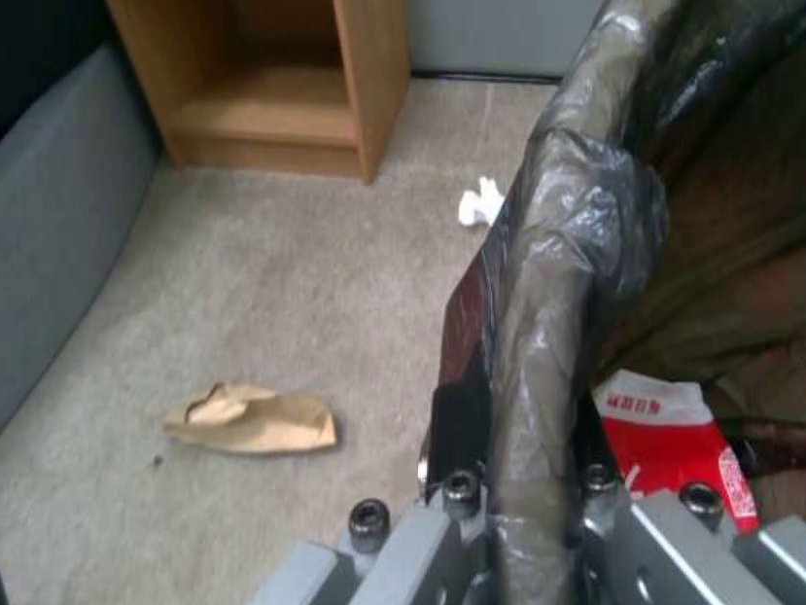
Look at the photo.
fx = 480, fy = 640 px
How long is the brown wrapper, measured along its longest visible side?
8.7 in
Range to the brown wrapper?
23.6 in
